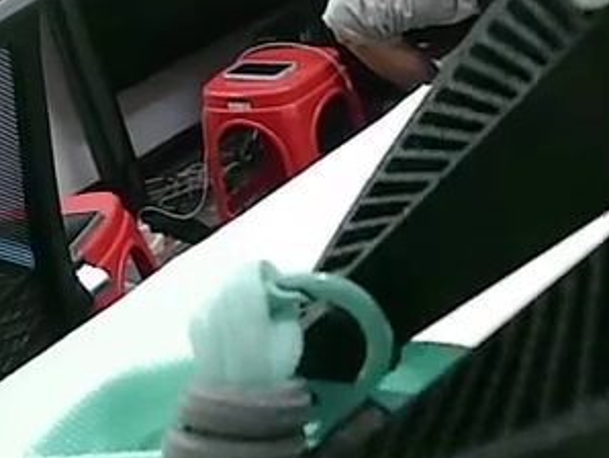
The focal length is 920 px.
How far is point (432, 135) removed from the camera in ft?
0.525

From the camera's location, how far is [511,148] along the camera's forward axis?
15.0 cm

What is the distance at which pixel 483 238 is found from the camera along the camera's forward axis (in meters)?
0.157

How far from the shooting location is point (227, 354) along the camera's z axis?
122 millimetres

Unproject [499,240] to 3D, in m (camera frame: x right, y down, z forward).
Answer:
(0.032, 0.002, 0.157)

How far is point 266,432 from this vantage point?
0.118 metres

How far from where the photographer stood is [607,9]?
5.45 inches

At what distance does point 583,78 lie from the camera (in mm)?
144

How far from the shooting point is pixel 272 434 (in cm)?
11.9

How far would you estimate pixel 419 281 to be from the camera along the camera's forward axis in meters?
0.158
